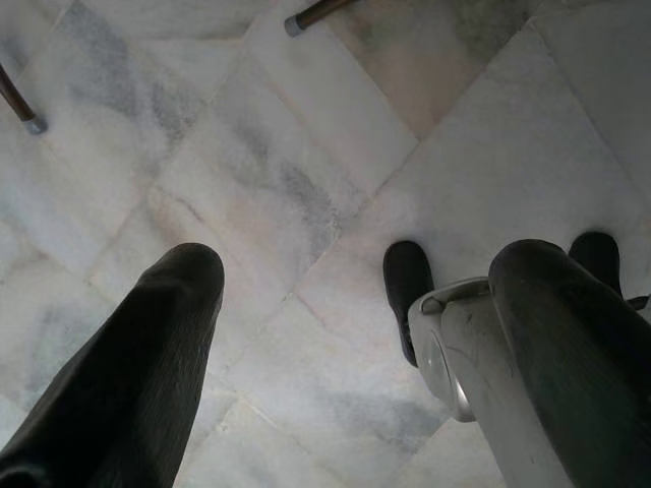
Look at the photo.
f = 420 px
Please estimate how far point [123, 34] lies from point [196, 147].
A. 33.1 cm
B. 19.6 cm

B. 19.6 cm

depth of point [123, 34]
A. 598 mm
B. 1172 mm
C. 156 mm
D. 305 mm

A. 598 mm

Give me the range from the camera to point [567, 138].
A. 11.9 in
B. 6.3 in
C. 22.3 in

C. 22.3 in

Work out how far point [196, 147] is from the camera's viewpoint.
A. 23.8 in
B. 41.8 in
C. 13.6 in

A. 23.8 in

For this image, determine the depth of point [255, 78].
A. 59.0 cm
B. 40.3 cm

A. 59.0 cm

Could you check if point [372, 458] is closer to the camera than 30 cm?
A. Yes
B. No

B. No

